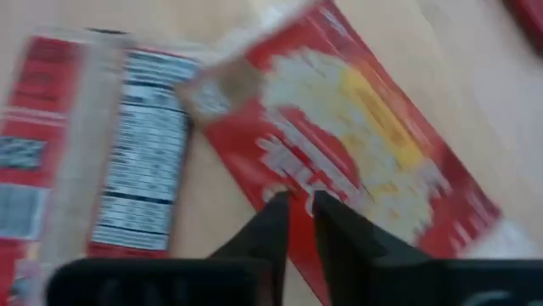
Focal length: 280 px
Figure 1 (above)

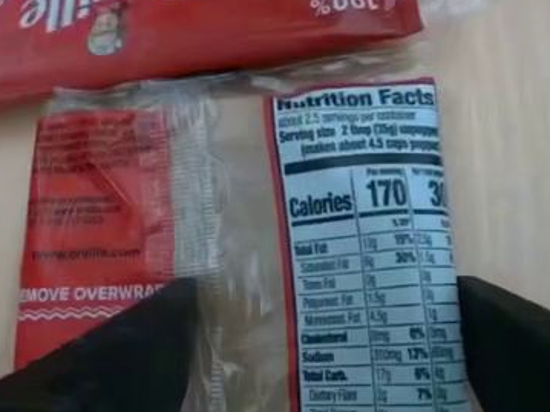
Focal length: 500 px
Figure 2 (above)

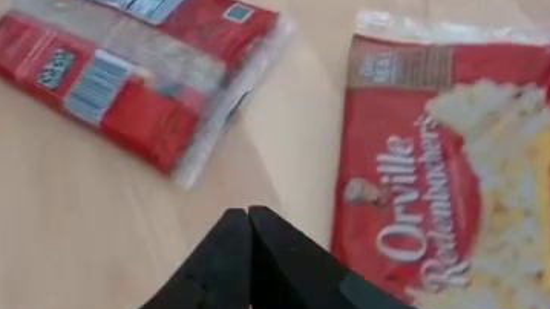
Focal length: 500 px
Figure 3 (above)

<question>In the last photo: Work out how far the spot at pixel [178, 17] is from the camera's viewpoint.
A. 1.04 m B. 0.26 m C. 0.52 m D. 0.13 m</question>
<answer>B. 0.26 m</answer>
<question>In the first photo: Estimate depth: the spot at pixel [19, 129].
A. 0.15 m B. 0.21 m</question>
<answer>A. 0.15 m</answer>
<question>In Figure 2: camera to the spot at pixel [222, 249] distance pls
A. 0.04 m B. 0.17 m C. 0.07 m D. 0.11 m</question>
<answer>D. 0.11 m</answer>
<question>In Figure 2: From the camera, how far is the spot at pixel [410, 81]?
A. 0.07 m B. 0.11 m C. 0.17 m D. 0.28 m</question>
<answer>B. 0.11 m</answer>
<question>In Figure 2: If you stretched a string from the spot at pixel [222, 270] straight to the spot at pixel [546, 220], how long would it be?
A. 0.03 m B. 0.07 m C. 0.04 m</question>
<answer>B. 0.07 m</answer>
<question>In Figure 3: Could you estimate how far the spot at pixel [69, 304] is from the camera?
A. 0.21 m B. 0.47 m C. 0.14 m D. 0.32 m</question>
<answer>A. 0.21 m</answer>
